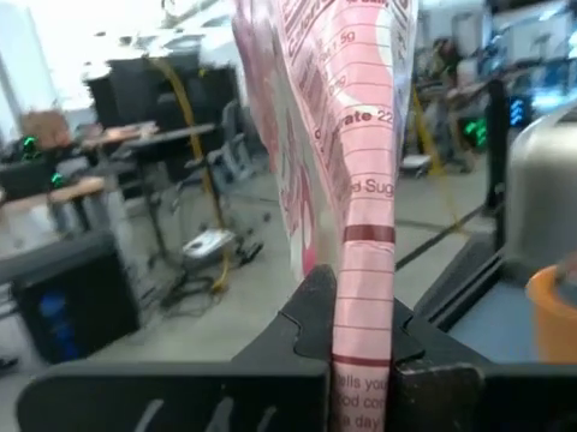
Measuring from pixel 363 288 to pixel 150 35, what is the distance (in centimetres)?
392.4

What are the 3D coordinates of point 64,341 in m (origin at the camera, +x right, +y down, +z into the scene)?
(-1.105, 0.620, 1.936)

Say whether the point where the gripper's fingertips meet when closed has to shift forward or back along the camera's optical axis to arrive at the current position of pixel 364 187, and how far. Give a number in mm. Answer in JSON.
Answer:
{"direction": "back", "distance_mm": 37}

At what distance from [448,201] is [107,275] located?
2721 mm

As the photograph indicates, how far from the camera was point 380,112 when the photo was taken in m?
0.078

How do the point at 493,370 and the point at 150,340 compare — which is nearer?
the point at 493,370

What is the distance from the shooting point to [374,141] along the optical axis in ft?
0.247

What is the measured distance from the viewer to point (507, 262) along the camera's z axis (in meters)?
0.461

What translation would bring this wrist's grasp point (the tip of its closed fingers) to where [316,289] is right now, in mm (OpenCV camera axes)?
(-7, -4, -23)

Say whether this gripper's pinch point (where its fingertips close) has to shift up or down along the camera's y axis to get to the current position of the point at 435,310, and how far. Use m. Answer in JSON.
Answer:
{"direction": "down", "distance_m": 0.089}

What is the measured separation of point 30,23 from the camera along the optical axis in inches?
117.33

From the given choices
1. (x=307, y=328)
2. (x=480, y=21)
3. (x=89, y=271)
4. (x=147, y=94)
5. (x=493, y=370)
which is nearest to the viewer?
(x=493, y=370)

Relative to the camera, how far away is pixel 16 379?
191.4 cm

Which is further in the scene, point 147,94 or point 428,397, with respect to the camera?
point 147,94

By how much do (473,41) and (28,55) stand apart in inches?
154.30

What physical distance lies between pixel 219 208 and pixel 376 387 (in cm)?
302.1

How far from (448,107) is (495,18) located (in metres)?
0.922

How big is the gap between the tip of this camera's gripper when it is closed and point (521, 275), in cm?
43.6

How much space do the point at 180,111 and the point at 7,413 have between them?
2.002m

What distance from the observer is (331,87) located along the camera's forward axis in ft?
0.287

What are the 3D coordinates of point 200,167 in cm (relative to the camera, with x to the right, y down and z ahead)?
(-64.1, -35.5, 286.3)

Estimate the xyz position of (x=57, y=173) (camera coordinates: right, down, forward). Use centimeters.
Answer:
(-118.2, -21.8, 201.9)

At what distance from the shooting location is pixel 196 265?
283.2 cm

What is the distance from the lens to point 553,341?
0.260 meters

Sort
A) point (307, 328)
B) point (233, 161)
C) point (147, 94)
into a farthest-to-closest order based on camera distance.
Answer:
point (233, 161)
point (147, 94)
point (307, 328)

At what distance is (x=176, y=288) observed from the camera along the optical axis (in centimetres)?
259.0

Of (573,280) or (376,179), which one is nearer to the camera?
(376,179)
